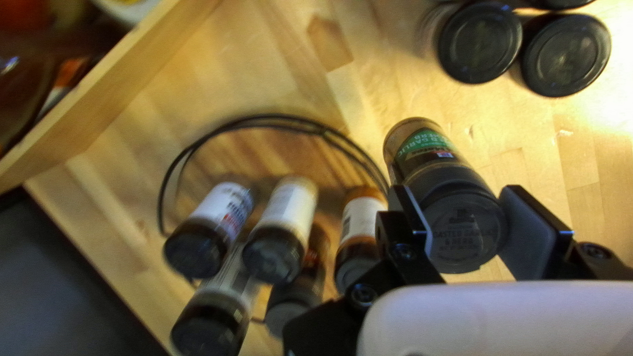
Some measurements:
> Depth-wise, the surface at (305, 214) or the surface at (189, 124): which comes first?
the surface at (305, 214)
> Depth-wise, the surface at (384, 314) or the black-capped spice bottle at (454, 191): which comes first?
the surface at (384, 314)
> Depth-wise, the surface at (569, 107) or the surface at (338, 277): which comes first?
the surface at (338, 277)
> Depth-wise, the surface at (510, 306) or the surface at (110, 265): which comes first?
the surface at (510, 306)
